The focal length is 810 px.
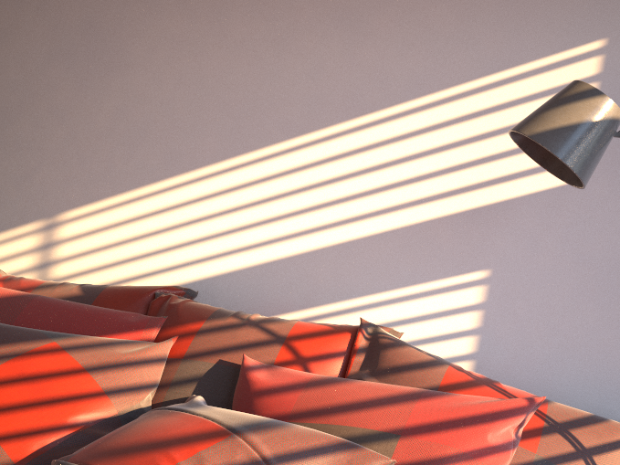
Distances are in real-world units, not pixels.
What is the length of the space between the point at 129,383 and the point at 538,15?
4.83ft

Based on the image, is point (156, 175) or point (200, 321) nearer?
point (200, 321)

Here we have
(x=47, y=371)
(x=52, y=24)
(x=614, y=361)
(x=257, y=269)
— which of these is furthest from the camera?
(x=52, y=24)

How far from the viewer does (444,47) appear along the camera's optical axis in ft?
7.82

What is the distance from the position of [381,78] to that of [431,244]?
52 centimetres

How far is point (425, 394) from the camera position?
1.76m

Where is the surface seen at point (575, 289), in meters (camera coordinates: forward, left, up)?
(2.16, -0.70, -0.15)

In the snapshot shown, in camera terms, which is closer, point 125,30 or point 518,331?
point 518,331

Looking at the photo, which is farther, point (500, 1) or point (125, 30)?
point (125, 30)

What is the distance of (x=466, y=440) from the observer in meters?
1.63

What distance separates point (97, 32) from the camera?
2899mm

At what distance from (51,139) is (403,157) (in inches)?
52.3

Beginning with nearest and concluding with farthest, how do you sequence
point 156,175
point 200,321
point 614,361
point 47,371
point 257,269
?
1. point 47,371
2. point 614,361
3. point 200,321
4. point 257,269
5. point 156,175

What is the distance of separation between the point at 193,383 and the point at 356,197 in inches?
29.6

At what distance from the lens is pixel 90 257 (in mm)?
2815

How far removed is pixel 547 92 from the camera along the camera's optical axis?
7.39 feet

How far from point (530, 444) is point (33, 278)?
6.18 feet

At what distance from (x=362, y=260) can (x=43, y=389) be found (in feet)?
3.26

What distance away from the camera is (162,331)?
2292mm

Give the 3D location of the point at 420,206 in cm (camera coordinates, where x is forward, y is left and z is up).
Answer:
(236, -32, 7)

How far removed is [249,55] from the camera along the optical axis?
8.66 ft

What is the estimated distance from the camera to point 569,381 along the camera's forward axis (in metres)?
2.14

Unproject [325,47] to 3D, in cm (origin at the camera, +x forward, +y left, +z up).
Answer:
(253, -5, 56)
